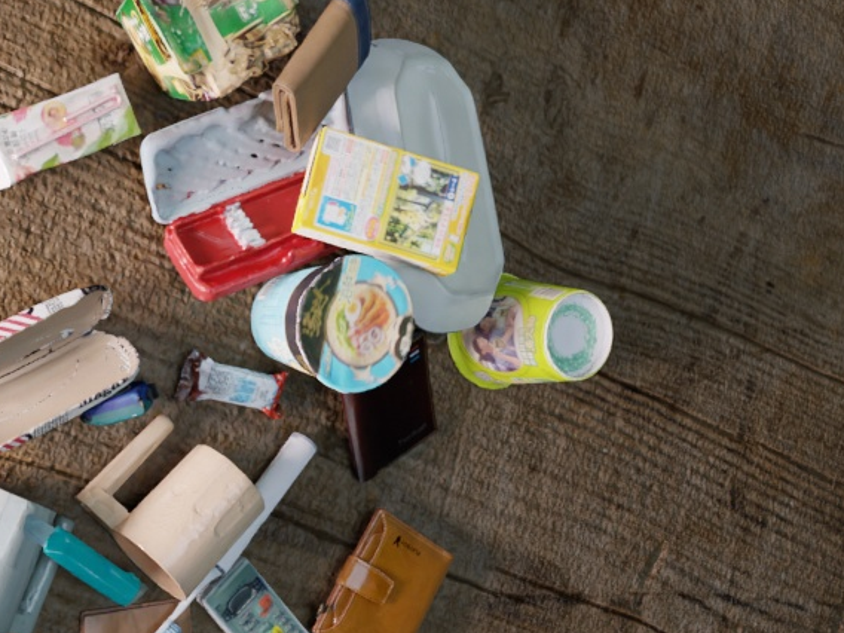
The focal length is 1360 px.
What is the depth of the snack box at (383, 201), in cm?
112.1
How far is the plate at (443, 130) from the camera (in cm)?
119.2
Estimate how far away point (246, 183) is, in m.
1.11
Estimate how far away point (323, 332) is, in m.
1.09
